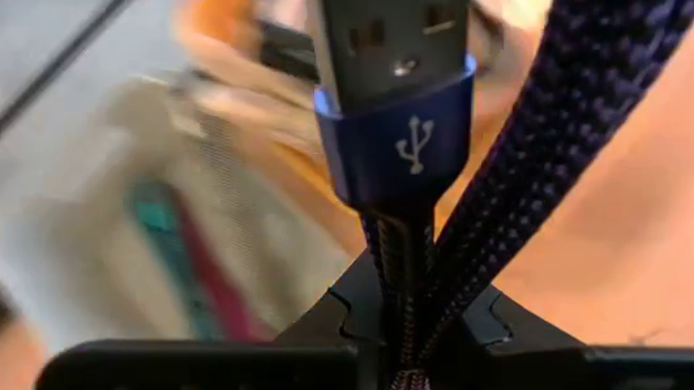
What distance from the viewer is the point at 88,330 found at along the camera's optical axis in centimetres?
23.1

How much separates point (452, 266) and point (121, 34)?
1.650 meters

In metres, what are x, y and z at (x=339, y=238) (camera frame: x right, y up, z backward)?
(-0.004, -0.027, -0.267)

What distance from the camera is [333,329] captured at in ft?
0.205

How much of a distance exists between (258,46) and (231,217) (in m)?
0.136

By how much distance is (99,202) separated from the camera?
302 mm

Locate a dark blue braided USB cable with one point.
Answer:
(512, 180)

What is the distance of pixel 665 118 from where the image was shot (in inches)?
9.93

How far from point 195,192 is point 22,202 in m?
0.098

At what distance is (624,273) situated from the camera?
0.783ft

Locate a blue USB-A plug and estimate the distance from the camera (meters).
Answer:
(388, 63), 0.050 meters

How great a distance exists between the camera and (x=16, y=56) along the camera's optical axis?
1498 millimetres

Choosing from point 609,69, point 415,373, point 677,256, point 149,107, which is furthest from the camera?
point 149,107

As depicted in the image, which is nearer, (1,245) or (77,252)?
(1,245)

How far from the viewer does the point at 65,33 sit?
1.477 meters

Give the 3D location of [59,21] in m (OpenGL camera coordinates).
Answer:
(-1.016, 0.614, -1.496)

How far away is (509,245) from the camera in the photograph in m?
0.057

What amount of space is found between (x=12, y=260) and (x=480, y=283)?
270mm

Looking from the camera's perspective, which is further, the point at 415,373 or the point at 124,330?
the point at 124,330
